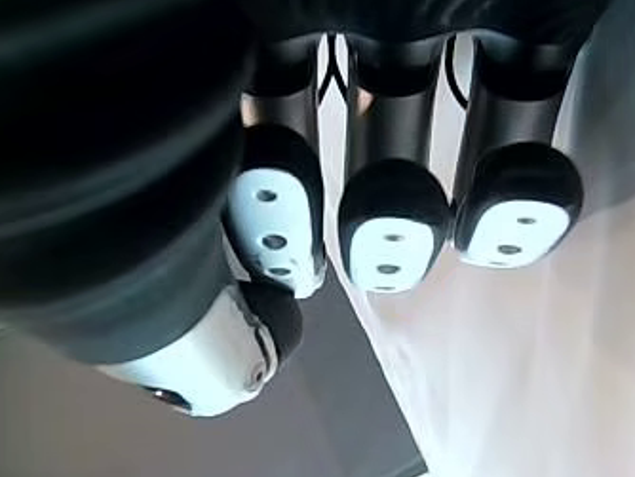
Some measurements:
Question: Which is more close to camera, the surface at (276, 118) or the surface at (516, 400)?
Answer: the surface at (276, 118)

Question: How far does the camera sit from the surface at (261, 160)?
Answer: 103 millimetres.

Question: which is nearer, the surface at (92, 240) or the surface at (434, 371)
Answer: The surface at (92, 240) sits closer.

